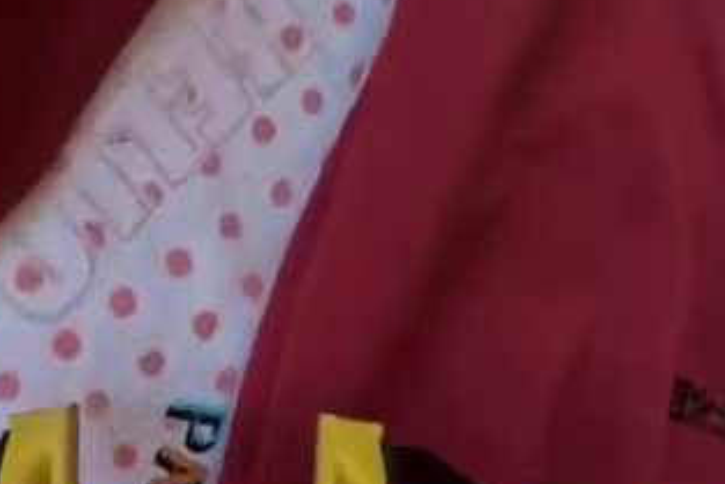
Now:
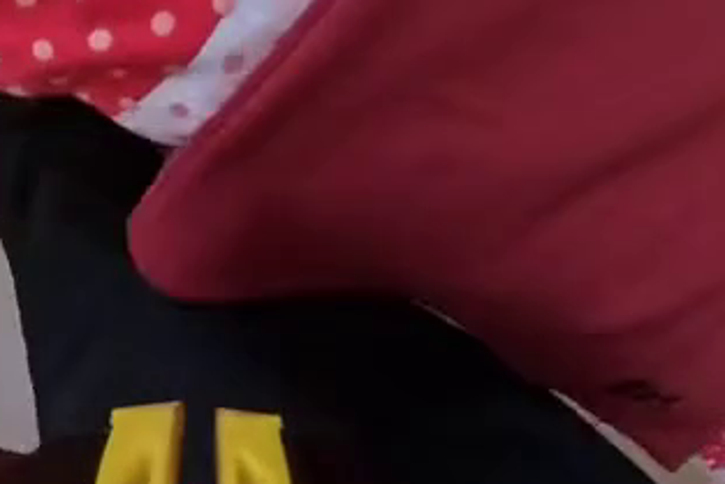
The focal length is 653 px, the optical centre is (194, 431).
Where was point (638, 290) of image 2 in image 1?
out of view
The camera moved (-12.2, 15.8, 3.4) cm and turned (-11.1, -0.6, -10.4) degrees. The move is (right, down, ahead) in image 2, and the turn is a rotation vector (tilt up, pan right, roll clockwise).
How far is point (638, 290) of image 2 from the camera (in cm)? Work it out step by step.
Same point in image 1: out of view, so can't triangulate
Depth ≈ 28.6 cm
